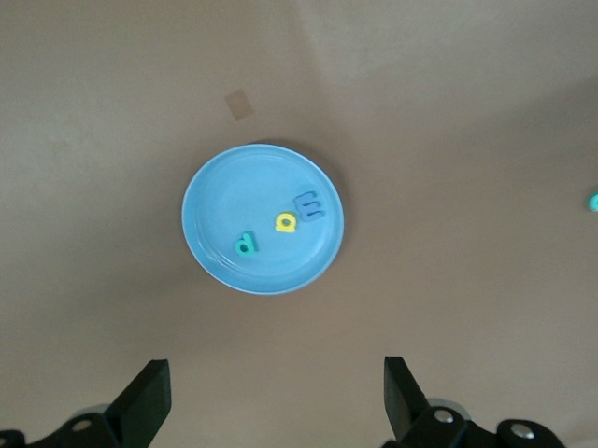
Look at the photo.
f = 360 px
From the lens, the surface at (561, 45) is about 39 centimetres away.
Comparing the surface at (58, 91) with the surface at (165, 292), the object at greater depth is the surface at (165, 292).
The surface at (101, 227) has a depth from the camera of 47 centimetres.
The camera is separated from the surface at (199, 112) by 42 centimetres.
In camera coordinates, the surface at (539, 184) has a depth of 45 centimetres.
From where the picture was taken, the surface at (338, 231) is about 45 centimetres away.
